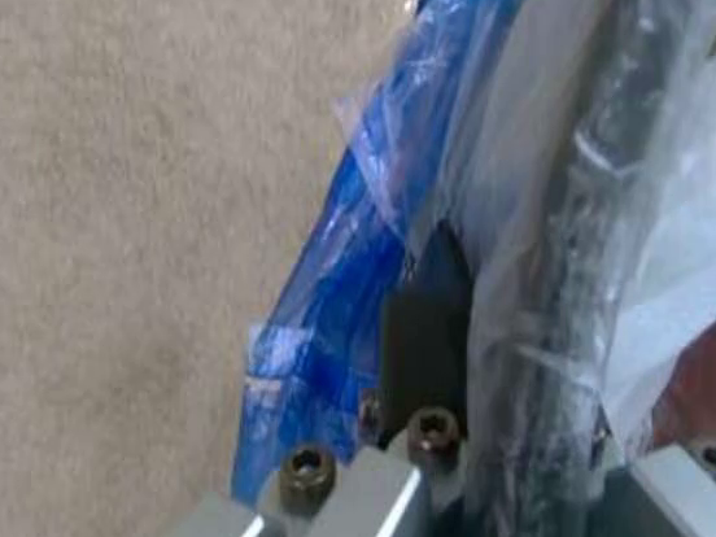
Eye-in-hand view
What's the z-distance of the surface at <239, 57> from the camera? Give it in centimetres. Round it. 40 centimetres from the camera.
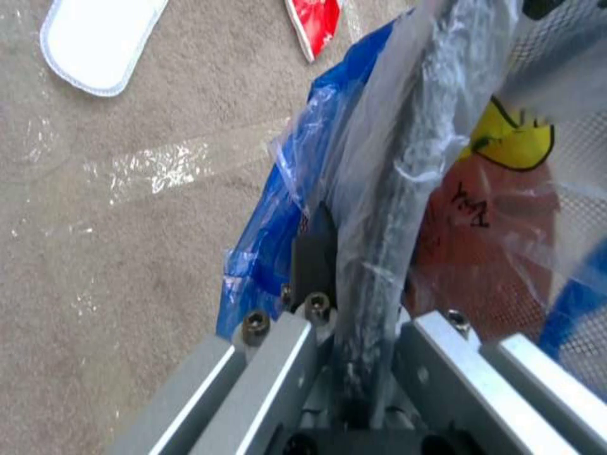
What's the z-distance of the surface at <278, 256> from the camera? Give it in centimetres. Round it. 15 centimetres from the camera.
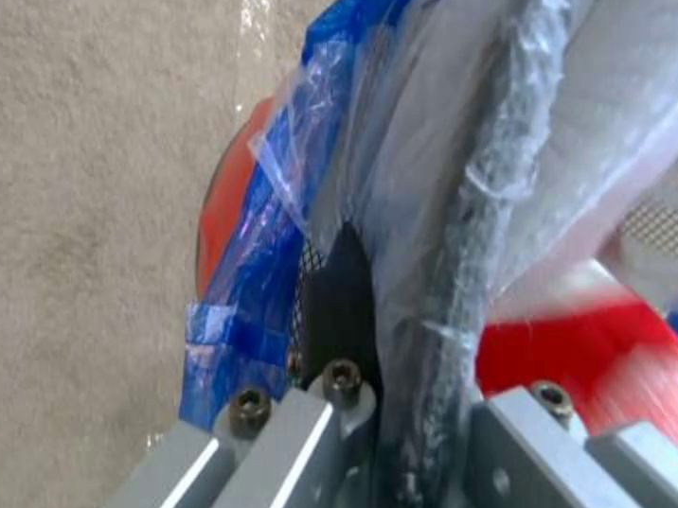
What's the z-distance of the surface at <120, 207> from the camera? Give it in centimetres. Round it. 39 centimetres from the camera.
